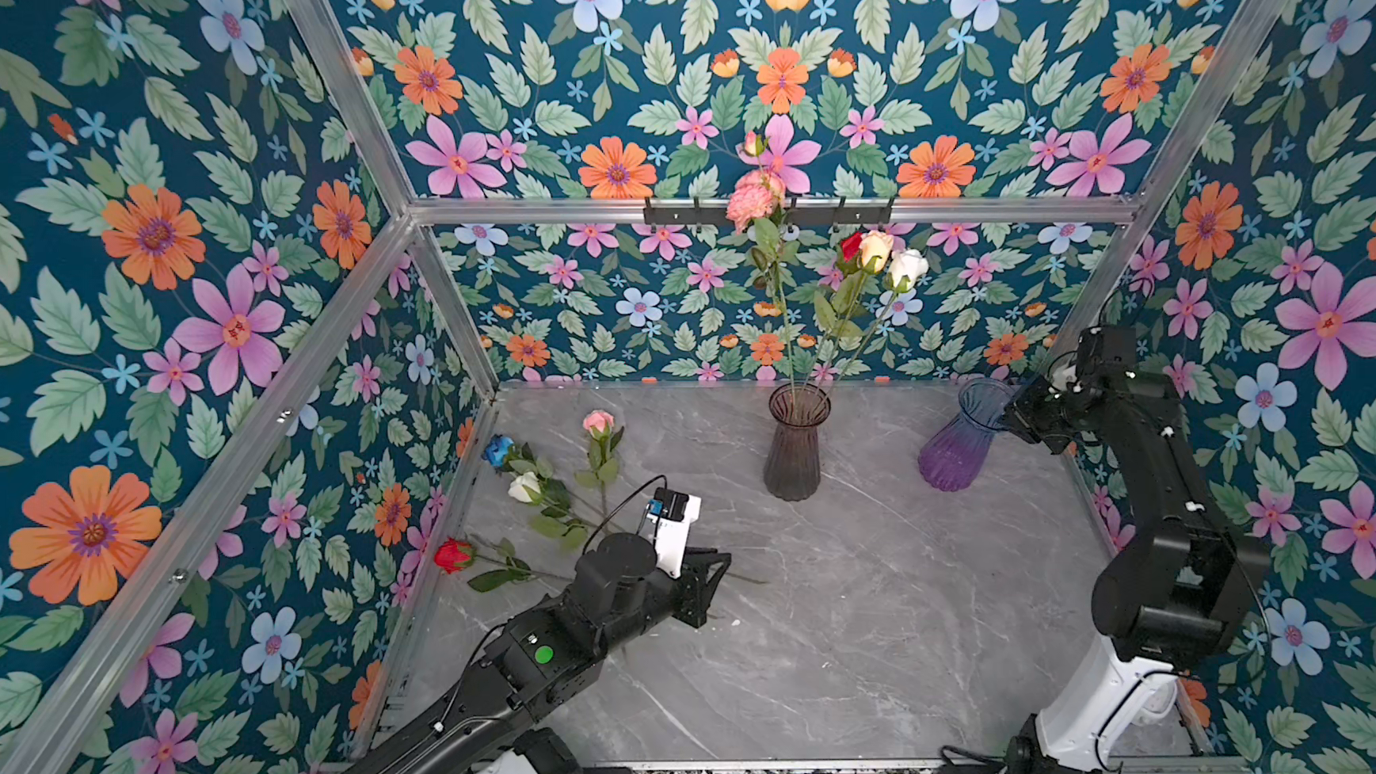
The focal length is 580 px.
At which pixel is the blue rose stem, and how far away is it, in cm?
(500, 451), 104.8 cm
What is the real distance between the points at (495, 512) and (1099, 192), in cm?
115.2
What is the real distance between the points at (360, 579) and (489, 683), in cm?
51.9
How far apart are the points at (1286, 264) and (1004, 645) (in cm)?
61.9
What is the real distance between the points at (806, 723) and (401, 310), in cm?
91.4
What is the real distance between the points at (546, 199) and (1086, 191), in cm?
87.1
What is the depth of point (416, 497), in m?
1.02
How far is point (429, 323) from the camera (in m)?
1.06
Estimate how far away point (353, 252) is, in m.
0.85
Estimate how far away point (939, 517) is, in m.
1.03
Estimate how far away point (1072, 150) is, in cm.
88.6
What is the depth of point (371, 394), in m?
0.90
